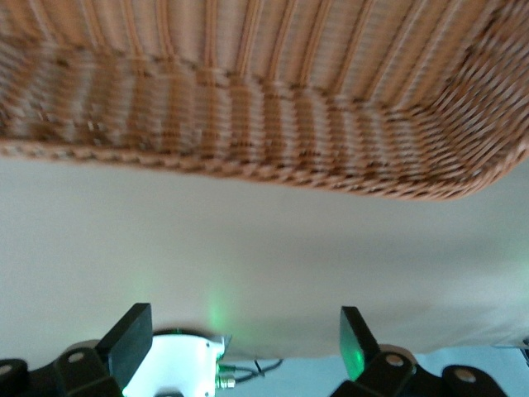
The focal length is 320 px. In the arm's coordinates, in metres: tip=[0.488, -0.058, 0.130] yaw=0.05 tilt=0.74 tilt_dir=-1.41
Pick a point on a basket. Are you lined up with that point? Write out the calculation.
Basket: pixel (264, 83)
Spot straight below the gripper: (234, 158)
Gap right in the image ~ 0.024 m
Gap up in the image ~ 0.066 m
Image right, in the arm's axes = (cos(yaw), sin(yaw)) = (cos(0.05), sin(0.05)) = (0.999, 0.050)
Image up, in the arm's axes = (-sin(yaw), cos(yaw)) = (-0.050, 0.999)
Move = gap right * image right + gap up * image up = 0.024 * (0.999, 0.050) + 0.066 * (-0.050, 0.999) = (0.021, 0.067) m
New position = tip + move = (0.488, -0.058) + (0.021, 0.067) = (0.509, 0.009) m
Length of the move = sqrt(0.021**2 + 0.067**2) = 0.070 m
Lined up (within 0.02 m)? 0.070 >= 0.02, so no
